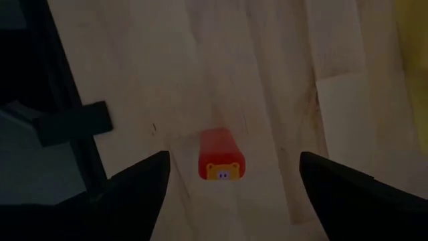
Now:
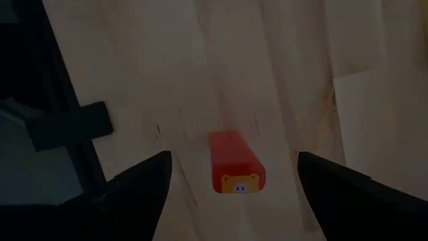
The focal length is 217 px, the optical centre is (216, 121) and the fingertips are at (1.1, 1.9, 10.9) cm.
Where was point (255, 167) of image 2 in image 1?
[237, 156]
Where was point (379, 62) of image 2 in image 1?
[358, 66]
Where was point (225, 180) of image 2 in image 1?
[209, 168]
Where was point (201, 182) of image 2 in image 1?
[194, 177]
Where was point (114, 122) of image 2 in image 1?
[114, 120]
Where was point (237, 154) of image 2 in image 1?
[222, 146]
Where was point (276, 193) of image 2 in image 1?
[263, 189]
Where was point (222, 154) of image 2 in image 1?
[209, 146]
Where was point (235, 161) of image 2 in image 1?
[219, 151]
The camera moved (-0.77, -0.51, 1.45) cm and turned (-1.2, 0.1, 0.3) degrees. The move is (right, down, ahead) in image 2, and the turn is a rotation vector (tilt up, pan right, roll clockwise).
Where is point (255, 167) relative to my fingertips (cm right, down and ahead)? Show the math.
In image 1: (237, 156)
Lens distortion: small
Corrected for the turn = (237, 156) rotated by (1.2, -0.1, -0.3) degrees = (237, 151)
Shift in x = 237 - 255 = -18 px
Pixels from centre = 237 - 216 = 21 px
Depth = (focal length * move right - pixels from centre * move ahead) / shift = (217 * (-0.77) - 21 * 1.45) / (-18) = (-167.09 - 30.45) / (-18) = -197.54 / (-18) = 11.0 cm
Right of the camera = (x - centre x) * depth / focal length = (255 - 216) * 11.0 / 217 = 2.0 cm
Down from the camera = (y - centre y) * depth / focal length = (167 - 121) * 11.0 / 217 = 2.3 cm
Offset = (right, down, depth) - fingertips = (2.0, 2.3, 11.0) - (1.1, 1.9, 10.9) = (0.9, 0.4, 0.1) cm
Is that point where the fingertips would close? yes
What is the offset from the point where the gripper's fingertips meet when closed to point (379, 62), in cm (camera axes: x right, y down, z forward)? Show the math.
In image 1: (358, 66)
Lens distortion: small
Corrected for the turn = (358, 66) rotated by (1.2, -0.1, -0.3) degrees = (358, 60)
Shift in x = 358 - 379 = -21 px
Pixels from centre = 358 - 216 = 142 px
Depth = (focal length * move right - pixels from centre * move ahead) / shift = (217 * (-0.77) - 142 * 1.45) / (-21) = (-167.09 - 205.9) / (-21) = -372.99 / (-21) = 17.8 cm
Right of the camera ~ 13.6 cm
Down from the camera ~ -4.9 cm
Offset = (right, down, depth) - fingertips = (13.6, -4.9, 17.8) - (1.1, 1.9, 10.9) = (12.5, -6.8, 6.9) cm
Is that point where the fingertips would close? no
